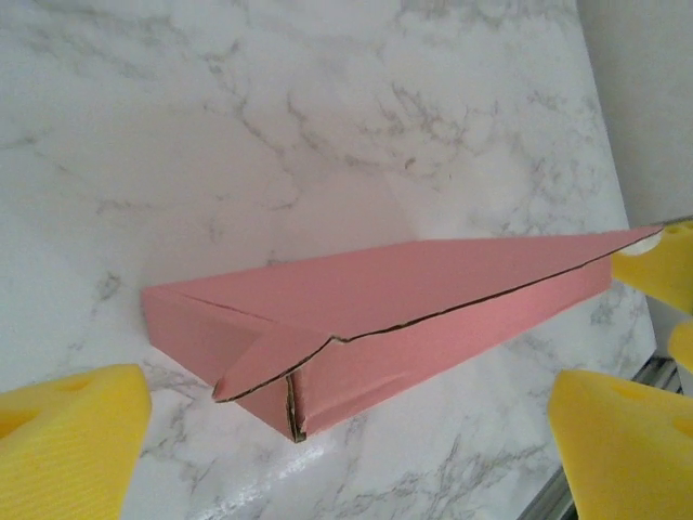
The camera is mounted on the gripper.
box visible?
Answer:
yep
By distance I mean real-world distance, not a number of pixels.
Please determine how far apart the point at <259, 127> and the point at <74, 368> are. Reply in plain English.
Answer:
Roughly 16.0 centimeters in a straight line.
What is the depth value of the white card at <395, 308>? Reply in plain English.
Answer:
I can't find the white card in this picture.
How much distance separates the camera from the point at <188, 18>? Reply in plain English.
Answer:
Roughly 23.5 centimeters.
